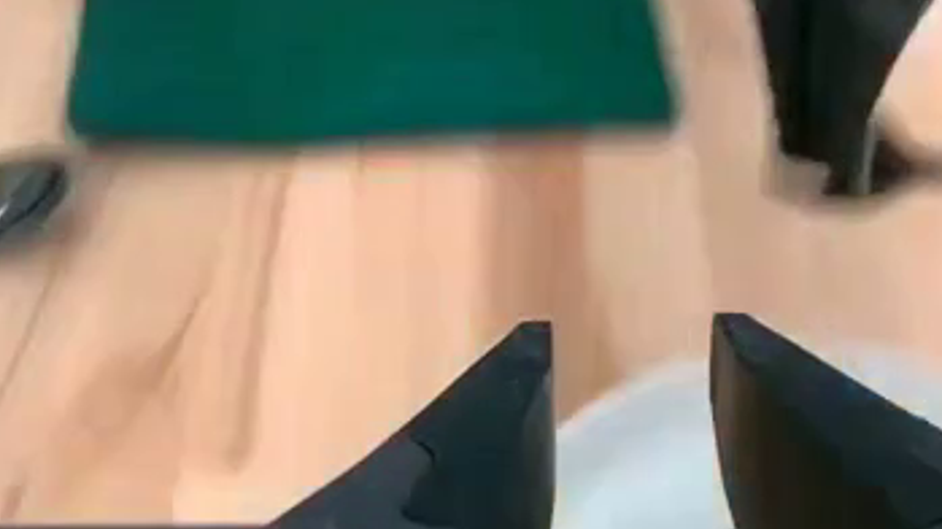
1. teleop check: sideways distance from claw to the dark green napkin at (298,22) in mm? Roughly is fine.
left by 110
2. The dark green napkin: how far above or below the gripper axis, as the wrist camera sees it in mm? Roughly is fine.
up by 5
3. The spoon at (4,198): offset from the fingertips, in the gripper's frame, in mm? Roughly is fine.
left by 191, down by 41 and forward by 174
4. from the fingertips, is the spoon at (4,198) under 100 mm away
nope
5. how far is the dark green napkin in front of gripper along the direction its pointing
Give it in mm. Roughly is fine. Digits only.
251
